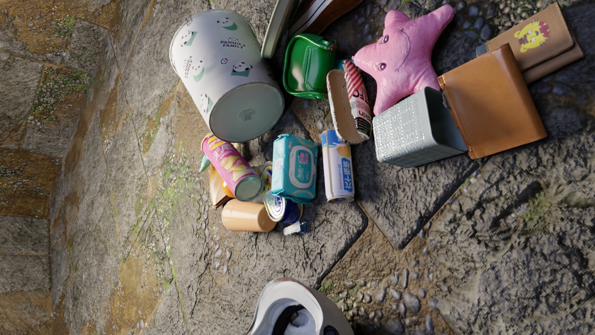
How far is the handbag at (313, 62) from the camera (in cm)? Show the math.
Edge pixels: (309, 33), (309, 99)
Real size ~ 13.5 cm
Size in pixels = 99 - 33 = 66 px
Focal length ~ 430 px
Distance from the camera = focal length * real size / size in pixels = 430 * 13.5 / 66 = 88.0 cm
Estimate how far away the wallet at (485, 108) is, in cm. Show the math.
Edge pixels: (473, 58), (511, 148)
Real size ~ 13.3 cm
Size in pixels = sqrt((511 - 473)**2 + (148 - 58)**2) = 98 px
Distance from the camera = focal length * real size / size in pixels = 430 * 13.3 / 98 = 58.4 cm
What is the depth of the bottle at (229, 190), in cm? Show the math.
Edge pixels: (221, 186), (262, 168)
Real size ~ 10.8 cm
Size in pixels = sqrt((262 - 221)**2 + (186 - 168)**2) = 45 px
Distance from the camera = focal length * real size / size in pixels = 430 * 10.8 / 45 = 103.2 cm
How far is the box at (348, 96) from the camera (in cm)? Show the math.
Edge pixels: (343, 60), (360, 142)
Real size ~ 15.7 cm
Size in pixels = sqrt((360 - 343)**2 + (142 - 60)**2) = 84 px
Distance from the camera = focal length * real size / size in pixels = 430 * 15.7 / 84 = 80.4 cm
